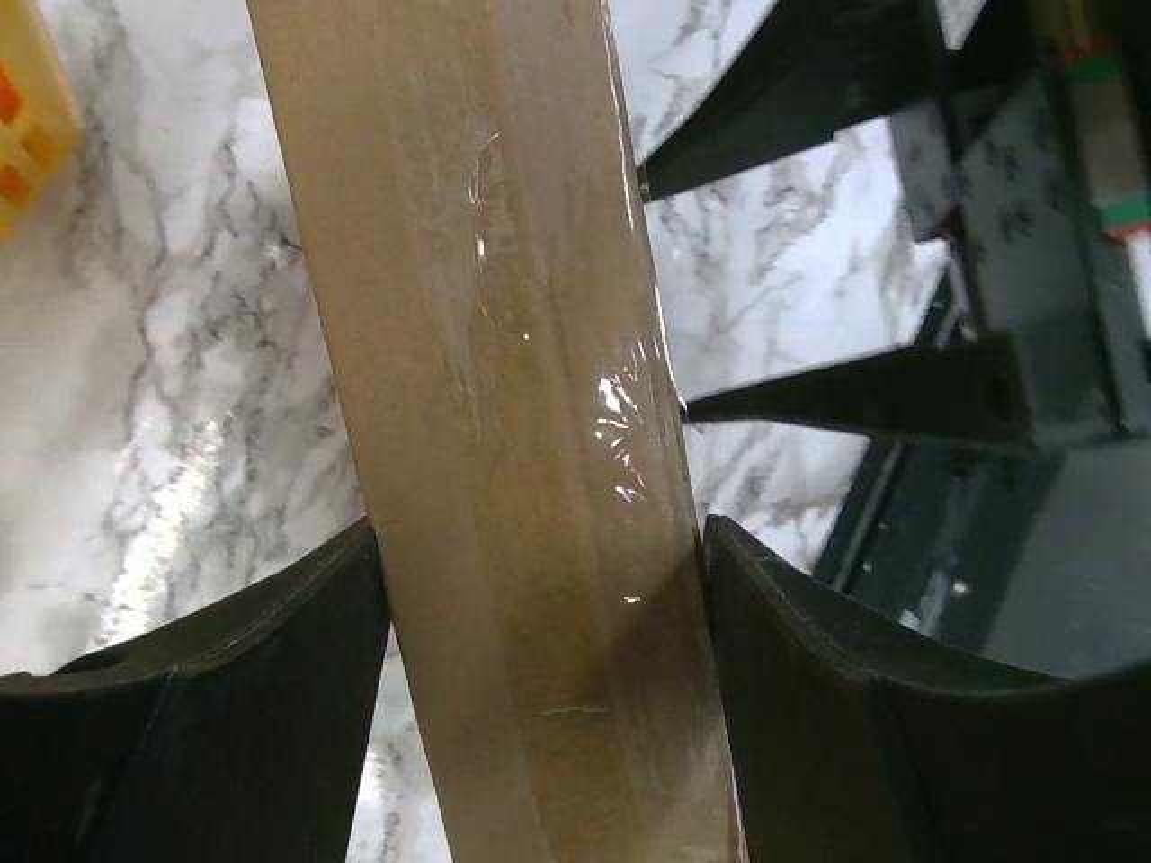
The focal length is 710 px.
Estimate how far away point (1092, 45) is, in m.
0.103
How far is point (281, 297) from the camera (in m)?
0.285
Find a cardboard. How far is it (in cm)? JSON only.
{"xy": [454, 133], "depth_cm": 12.1}
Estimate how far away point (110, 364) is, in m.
0.266
